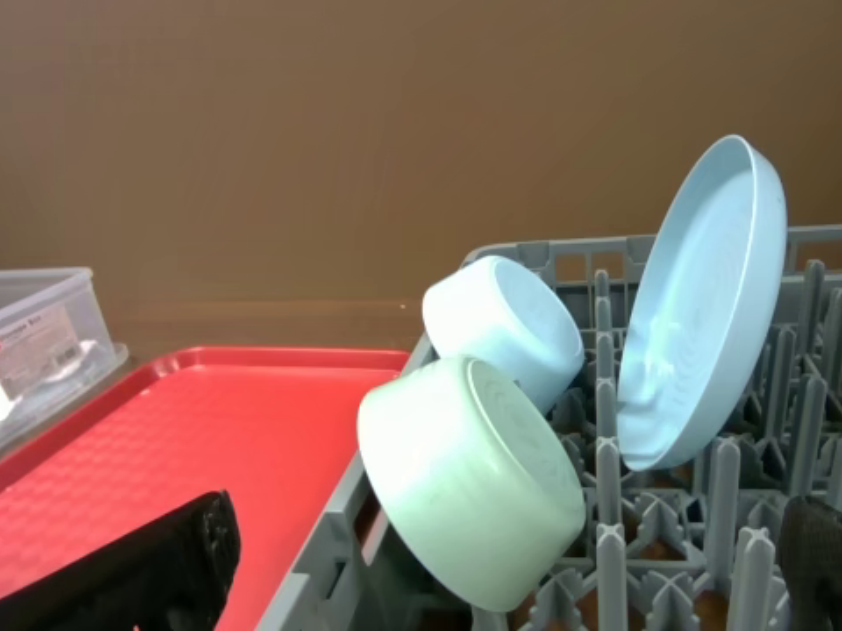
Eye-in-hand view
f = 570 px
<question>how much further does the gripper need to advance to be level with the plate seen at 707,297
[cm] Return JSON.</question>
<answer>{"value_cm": 24.4}</answer>
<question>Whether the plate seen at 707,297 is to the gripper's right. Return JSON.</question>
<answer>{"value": true}</answer>
